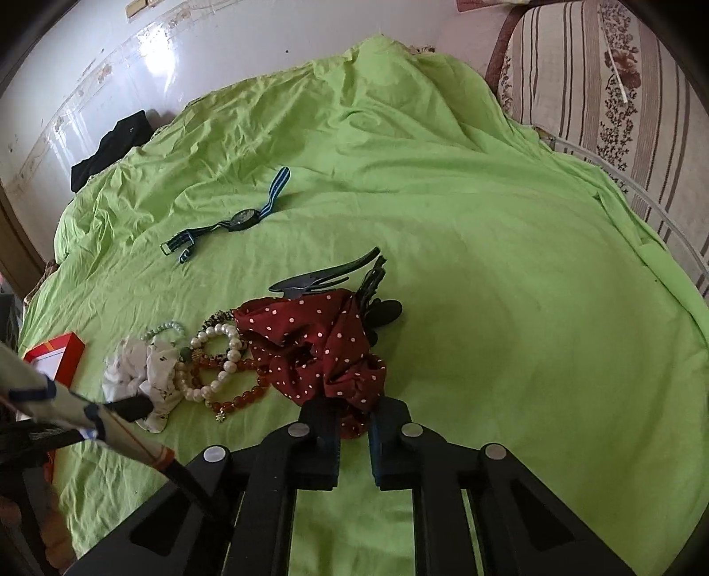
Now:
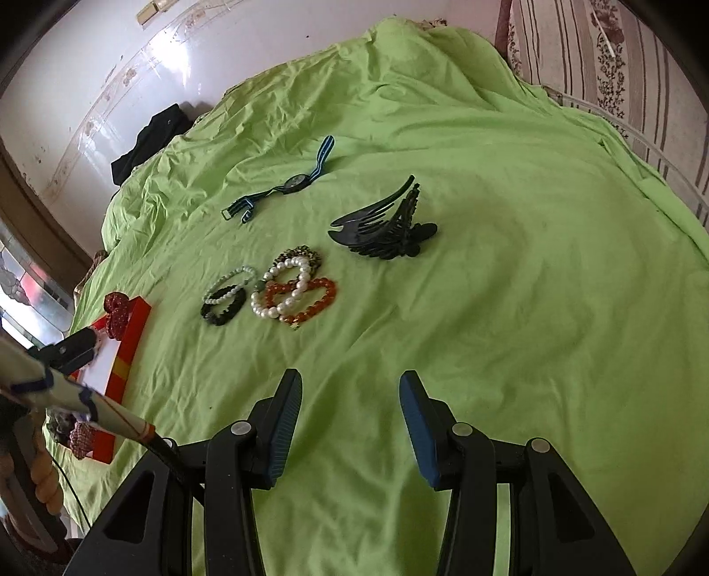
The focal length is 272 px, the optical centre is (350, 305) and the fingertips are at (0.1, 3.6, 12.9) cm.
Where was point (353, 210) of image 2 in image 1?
[299, 271]
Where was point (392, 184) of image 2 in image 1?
[348, 235]
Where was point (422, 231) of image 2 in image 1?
[381, 311]
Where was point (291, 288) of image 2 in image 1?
[219, 365]
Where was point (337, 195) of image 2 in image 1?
[284, 243]
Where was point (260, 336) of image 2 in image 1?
[183, 422]
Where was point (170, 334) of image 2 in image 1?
[97, 389]
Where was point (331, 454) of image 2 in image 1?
out of view
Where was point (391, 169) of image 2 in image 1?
[350, 214]
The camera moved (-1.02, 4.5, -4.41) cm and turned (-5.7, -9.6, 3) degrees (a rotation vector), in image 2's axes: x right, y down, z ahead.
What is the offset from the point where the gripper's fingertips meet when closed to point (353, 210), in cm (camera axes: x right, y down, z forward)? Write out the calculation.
In image 1: (299, 271)
Lens distortion: too large to triangulate
Estimated depth ≈ 27.9 cm
Right of the camera ≈ 0.3 cm
Down from the camera ≈ -10.1 cm
Offset = (right, down, depth) − fingertips = (0.3, -10.1, 27.9) − (0.1, 3.6, 12.9) = (0.2, -13.7, 15.0) cm
Would closing now pinch that exact spot? no
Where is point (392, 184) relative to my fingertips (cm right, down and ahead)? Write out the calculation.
In image 1: (348, 235)
Lens distortion: too large to triangulate
Estimated depth ≈ 27.8 cm
Right of the camera ≈ 4.6 cm
Down from the camera ≈ -13.4 cm
Offset = (right, down, depth) − fingertips = (4.6, -13.4, 27.8) − (0.1, 3.6, 12.9) = (4.5, -17.0, 14.9) cm
Would closing now pinch that exact spot? no
